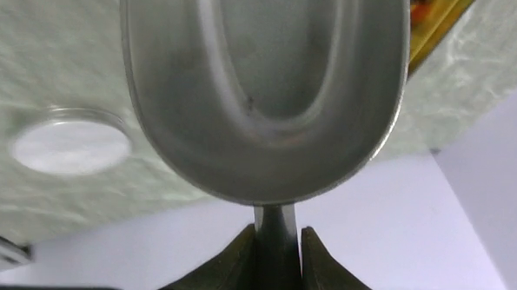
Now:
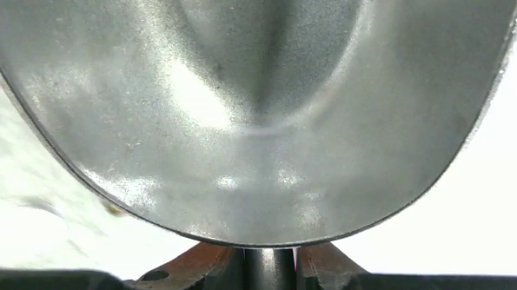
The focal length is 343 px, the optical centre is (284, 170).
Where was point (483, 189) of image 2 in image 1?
out of view
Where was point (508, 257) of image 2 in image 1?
out of view
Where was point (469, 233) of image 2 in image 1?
out of view
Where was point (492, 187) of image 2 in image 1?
out of view
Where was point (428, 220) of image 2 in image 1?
out of view
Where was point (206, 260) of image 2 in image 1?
on the gripper
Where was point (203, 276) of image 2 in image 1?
on the gripper
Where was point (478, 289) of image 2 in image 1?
on the gripper
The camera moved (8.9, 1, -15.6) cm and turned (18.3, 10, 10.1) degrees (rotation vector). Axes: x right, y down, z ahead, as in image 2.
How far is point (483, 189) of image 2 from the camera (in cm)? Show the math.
Same point in image 1: out of view, so can't triangulate
Estimated depth ≈ 54.3 cm
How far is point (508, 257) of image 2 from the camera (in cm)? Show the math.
Same point in image 1: out of view, so can't triangulate
Estimated depth ≈ 52.9 cm
